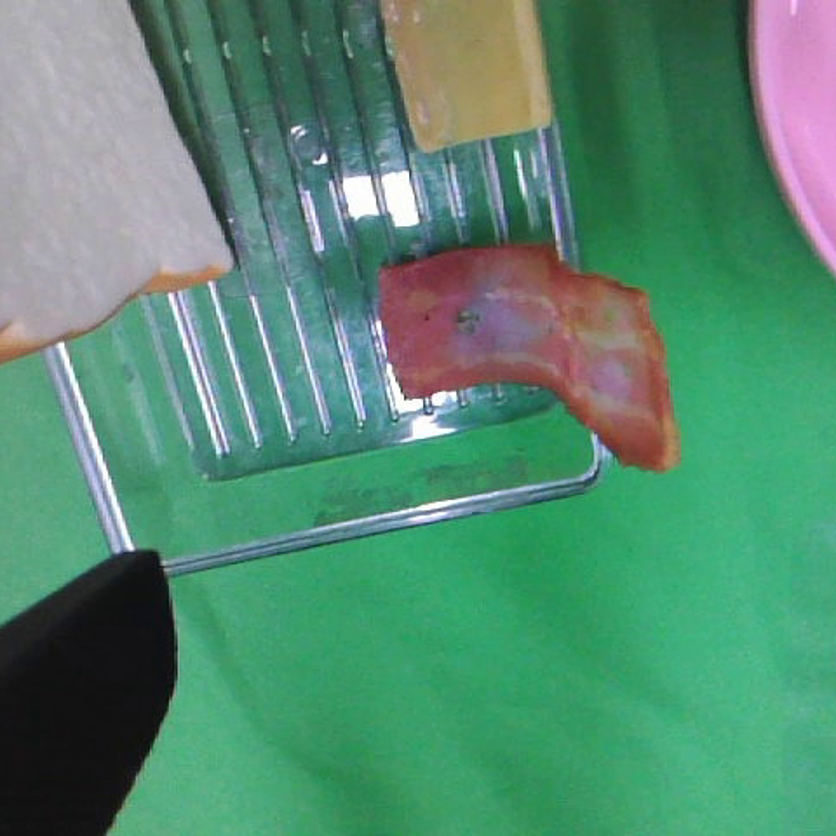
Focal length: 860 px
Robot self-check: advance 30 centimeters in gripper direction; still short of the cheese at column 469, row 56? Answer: no
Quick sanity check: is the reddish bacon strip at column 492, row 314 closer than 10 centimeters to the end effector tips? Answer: no
